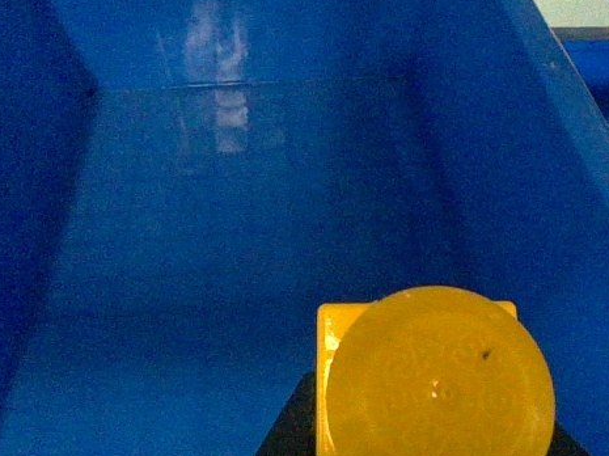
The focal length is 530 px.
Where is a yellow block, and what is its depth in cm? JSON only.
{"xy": [436, 413], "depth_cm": 6.3}
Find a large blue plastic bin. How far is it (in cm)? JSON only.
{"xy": [334, 125], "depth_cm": 47.3}
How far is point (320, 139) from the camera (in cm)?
46.3
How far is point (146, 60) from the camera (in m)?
0.474
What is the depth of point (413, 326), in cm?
6.9
